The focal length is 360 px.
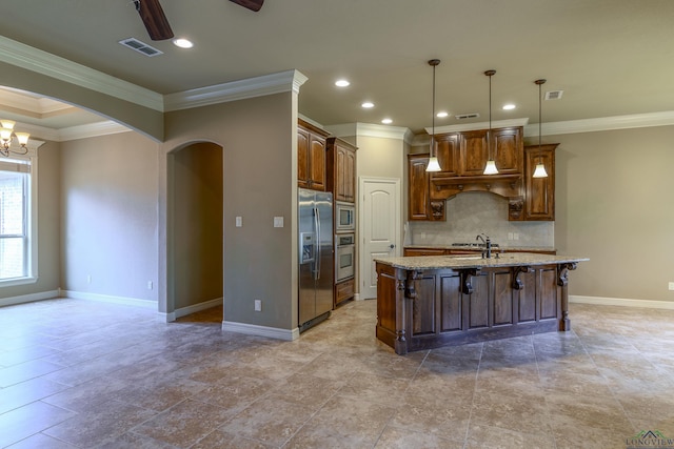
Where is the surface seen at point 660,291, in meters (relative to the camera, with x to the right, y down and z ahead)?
(5.08, 1.06, 5.70)

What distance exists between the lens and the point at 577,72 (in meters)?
4.12

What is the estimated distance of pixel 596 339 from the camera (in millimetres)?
4188

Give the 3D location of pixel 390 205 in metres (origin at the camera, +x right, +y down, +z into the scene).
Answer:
(0.96, -0.34, 6.57)

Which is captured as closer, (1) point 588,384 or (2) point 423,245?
(1) point 588,384

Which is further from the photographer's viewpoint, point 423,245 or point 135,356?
point 423,245

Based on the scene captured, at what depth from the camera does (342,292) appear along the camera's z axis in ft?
19.2

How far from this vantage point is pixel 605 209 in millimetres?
5977

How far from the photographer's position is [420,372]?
10.8 feet

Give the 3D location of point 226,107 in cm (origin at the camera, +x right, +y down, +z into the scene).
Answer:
(-139, -148, 460)

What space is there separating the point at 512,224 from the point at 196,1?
5857mm

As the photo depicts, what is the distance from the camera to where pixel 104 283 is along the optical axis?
20.7 ft

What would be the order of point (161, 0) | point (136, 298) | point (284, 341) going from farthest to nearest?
point (136, 298), point (284, 341), point (161, 0)

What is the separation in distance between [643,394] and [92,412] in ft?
13.7

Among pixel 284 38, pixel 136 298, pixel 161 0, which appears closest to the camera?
pixel 161 0

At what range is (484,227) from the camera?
6.65 metres

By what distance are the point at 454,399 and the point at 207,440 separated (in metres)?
1.80

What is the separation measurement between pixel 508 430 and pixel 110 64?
4949mm

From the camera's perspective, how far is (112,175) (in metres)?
6.25

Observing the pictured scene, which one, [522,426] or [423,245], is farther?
[423,245]

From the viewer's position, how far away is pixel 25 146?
19.6 ft

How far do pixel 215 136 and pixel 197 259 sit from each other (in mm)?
1954

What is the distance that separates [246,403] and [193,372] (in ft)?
2.76
